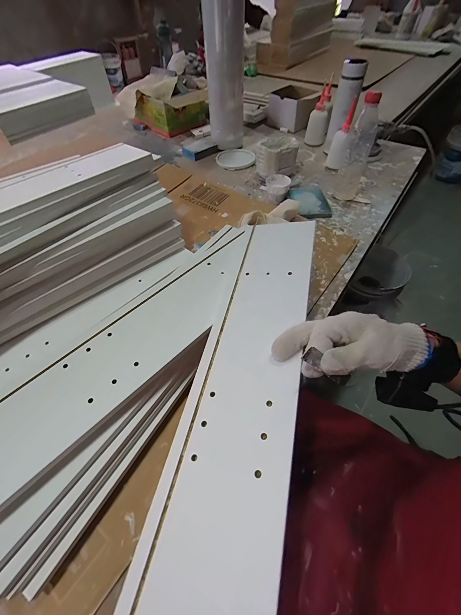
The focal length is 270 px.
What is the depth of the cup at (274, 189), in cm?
72.0
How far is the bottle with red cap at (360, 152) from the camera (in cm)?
65.5
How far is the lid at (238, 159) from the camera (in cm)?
86.5
